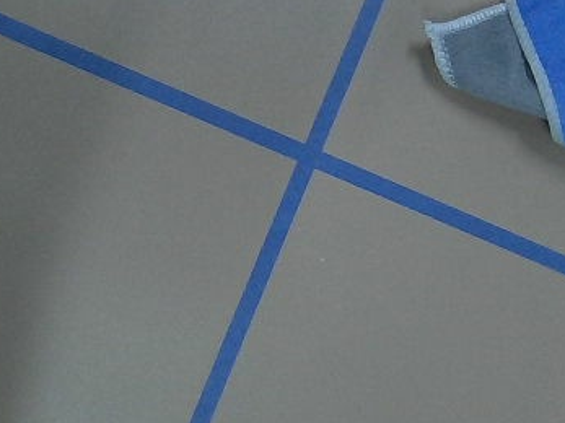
Question: How far would I have to move to get from pixel (258, 394) to pixel (158, 148) in a straight line, in cm? Answer in JSON.
Answer: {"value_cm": 14.0}

Question: How far would I have to move to get from pixel (277, 407) to pixel (306, 184) in a straight line, in cm? Answer in JSON.
Answer: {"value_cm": 11.9}

Question: How far would I have to move to get from pixel (248, 342) to pixel (401, 345) in a straight line, in cm? Answer in JSON.
Answer: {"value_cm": 8.4}

Question: For this image, is pixel (306, 184) less than 69 centimetres away from the camera? Answer in JSON.
Answer: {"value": true}

Question: Where along the depth axis is pixel (401, 345), counting from the camera, in cm? Answer in JSON.
Answer: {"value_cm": 42.1}

Question: How far back from the lens is pixel (158, 148), in cm? Answer in JSON.
Answer: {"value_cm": 38.9}

Question: What is the depth value of pixel (248, 342), in cm? Answer in JSON.
Answer: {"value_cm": 40.3}

Question: Depth to pixel (274, 191), please. I need it in cm. Answer in JSON.
Answer: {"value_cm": 40.3}

